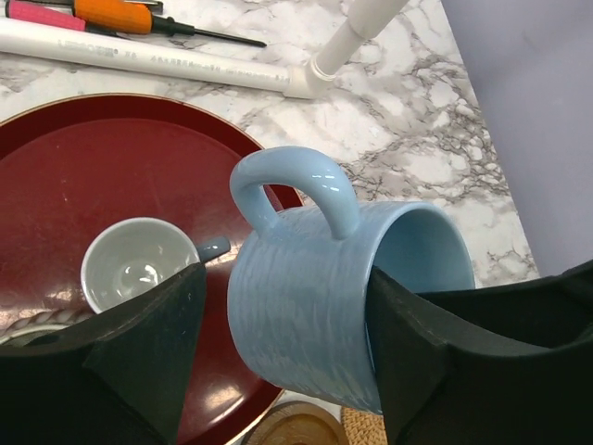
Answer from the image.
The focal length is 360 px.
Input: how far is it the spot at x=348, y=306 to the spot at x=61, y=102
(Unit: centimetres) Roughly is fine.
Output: 29 centimeters
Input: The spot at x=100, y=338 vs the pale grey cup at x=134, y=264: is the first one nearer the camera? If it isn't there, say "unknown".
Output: yep
